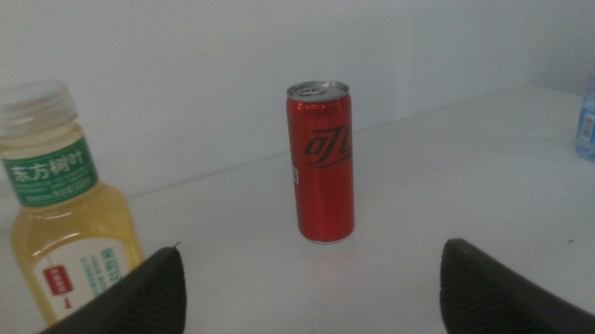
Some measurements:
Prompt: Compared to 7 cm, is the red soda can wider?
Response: No

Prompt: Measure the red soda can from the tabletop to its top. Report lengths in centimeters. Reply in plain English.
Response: I'd say 15.1 cm.

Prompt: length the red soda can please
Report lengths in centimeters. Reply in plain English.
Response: Around 14.8 cm long.

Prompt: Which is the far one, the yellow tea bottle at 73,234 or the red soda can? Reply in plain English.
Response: The red soda can is farther.

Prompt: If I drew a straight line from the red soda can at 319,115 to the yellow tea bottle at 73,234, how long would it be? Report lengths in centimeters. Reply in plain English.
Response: Close to 18.8 cm.

